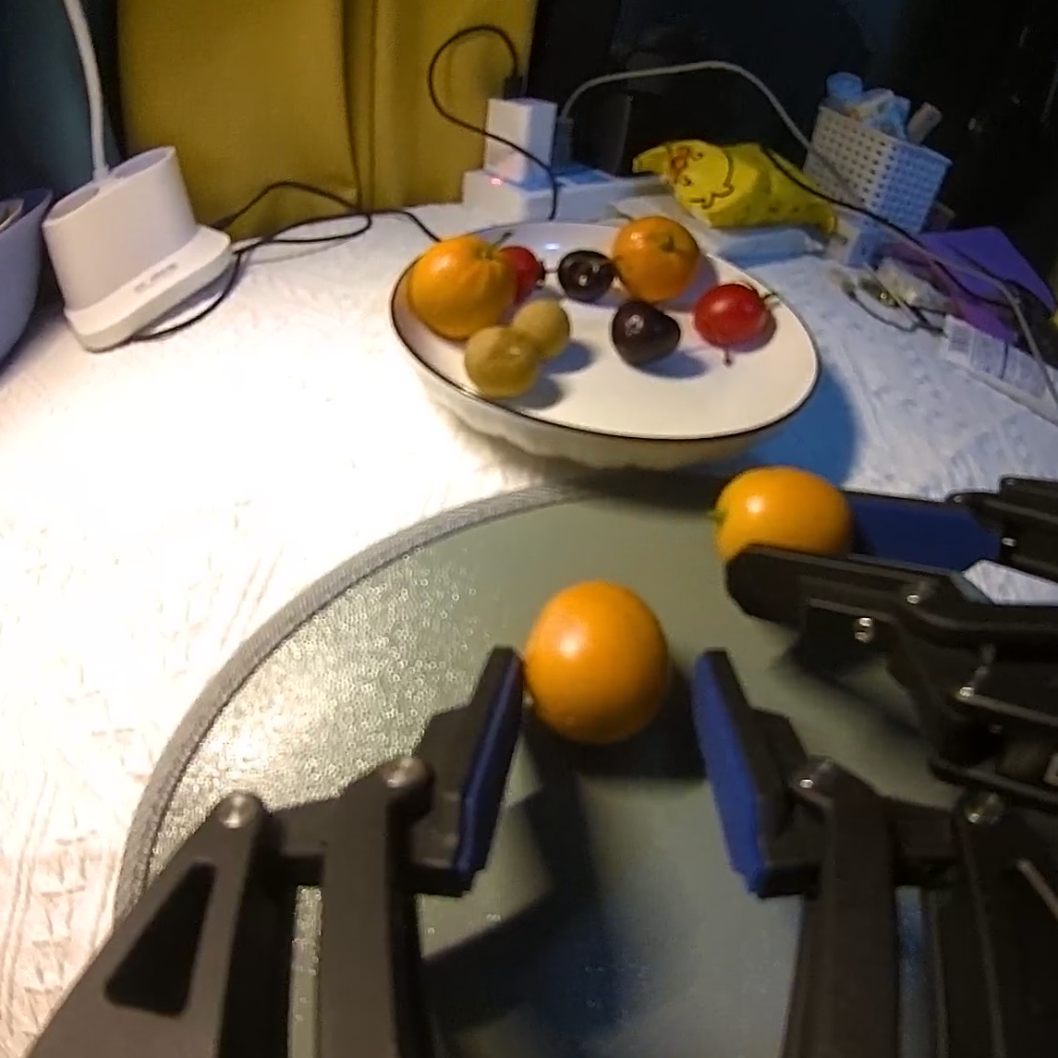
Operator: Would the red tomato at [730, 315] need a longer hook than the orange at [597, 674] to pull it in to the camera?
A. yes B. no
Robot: A
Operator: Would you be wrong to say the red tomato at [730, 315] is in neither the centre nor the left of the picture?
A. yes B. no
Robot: B
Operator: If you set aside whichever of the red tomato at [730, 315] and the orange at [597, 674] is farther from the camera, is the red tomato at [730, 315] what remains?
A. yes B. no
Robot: B
